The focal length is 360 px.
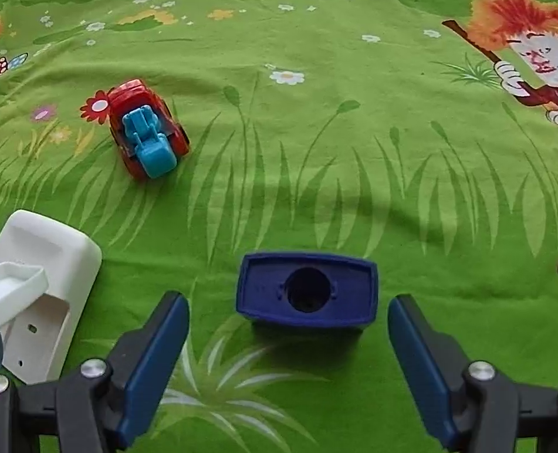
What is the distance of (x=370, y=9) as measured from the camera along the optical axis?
0.794 feet

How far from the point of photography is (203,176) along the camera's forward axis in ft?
0.595

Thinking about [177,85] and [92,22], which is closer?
[177,85]

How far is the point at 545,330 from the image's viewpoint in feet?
0.431

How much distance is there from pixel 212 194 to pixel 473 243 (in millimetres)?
129

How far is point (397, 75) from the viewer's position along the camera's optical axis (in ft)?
0.677

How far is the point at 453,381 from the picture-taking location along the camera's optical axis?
73mm

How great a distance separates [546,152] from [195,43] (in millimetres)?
253

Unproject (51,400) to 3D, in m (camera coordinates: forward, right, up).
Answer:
(0.067, -0.055, -0.043)

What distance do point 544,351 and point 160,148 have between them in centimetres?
20.7

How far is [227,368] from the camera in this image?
0.460 feet

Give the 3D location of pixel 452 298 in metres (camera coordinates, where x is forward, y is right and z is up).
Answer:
(0.145, 0.076, -0.033)

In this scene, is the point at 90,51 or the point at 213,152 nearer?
the point at 213,152

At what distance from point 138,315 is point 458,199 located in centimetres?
16.4

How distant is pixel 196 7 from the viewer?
0.265 metres

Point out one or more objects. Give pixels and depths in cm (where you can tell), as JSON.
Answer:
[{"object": "white box", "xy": [47, 282]}, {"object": "green cartoon-print cloth", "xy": [342, 129], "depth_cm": 18.7}]

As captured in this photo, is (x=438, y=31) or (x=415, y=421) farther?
(x=438, y=31)

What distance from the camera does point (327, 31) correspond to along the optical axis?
0.231 metres
